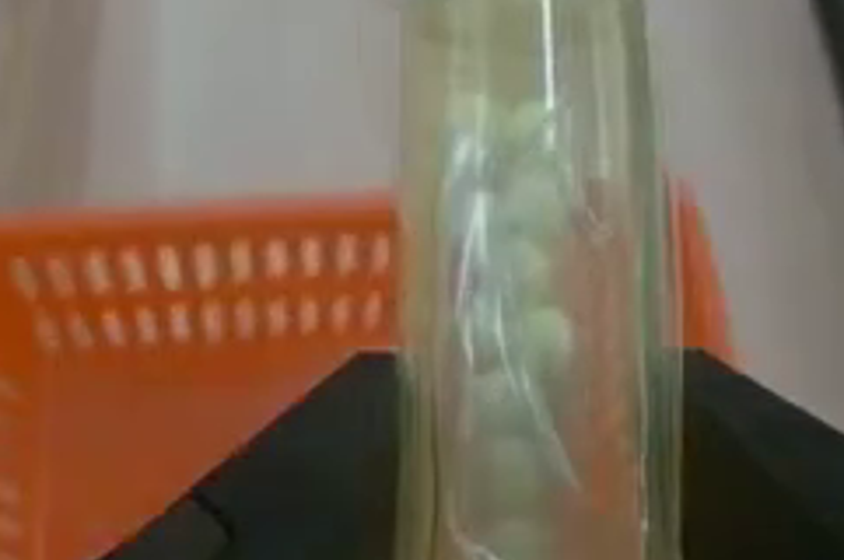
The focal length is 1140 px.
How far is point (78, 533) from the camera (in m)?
0.239
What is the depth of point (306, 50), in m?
0.298
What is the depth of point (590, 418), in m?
0.098
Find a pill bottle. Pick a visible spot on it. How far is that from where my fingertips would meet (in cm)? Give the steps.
Where the fingertips would meet: at (530, 391), depth ~ 10.9 cm
Pill bottle: at (520, 320), depth ~ 10.2 cm
Forward = object depth - fingertip depth = 10.2 - 10.9 = -0.7 cm
Right of the fingertips ~ -0.2 cm
Down from the fingertips ~ -0.7 cm
Straight-line distance = sqrt(forward**2 + right**2 + down**2) = sqrt((-0.7)**2 + (-0.2)**2 + (-0.7)**2) = 1.0 cm
